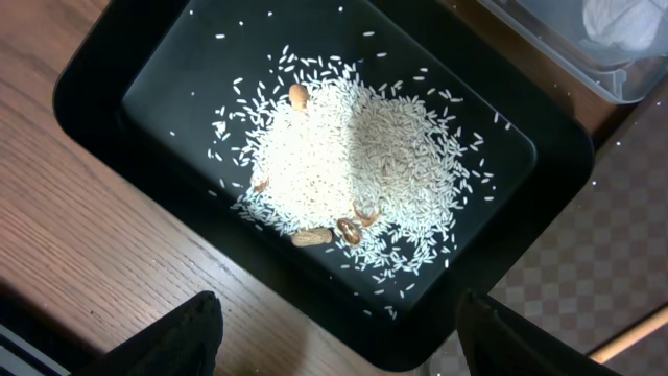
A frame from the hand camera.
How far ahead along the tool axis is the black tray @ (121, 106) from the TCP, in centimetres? 15.7 centimetres.
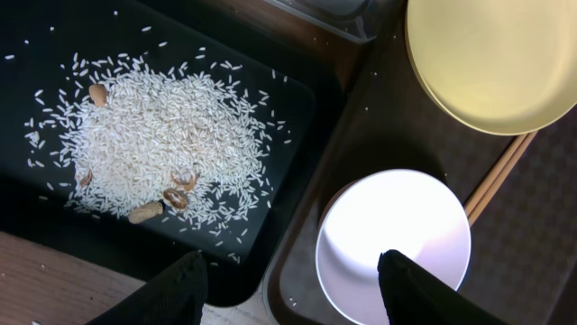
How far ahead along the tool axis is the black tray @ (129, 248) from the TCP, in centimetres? 9.8 centimetres.
